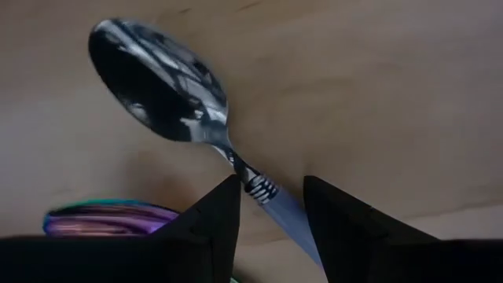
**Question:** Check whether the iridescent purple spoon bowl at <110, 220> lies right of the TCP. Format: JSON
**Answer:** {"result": false}

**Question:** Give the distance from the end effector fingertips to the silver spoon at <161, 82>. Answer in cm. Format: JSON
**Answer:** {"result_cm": 6.2}

